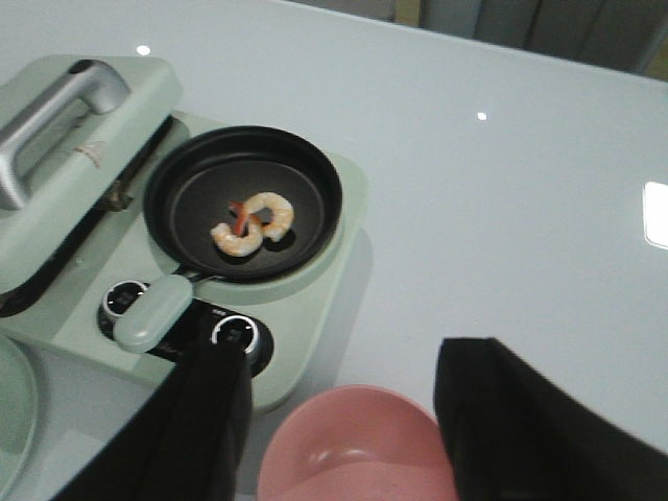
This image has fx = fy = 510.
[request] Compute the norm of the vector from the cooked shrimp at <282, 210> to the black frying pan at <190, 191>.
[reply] The black frying pan at <190, 191> lies at a distance from the cooked shrimp at <282, 210> of about 94 millimeters.
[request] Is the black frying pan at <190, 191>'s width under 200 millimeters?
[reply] yep
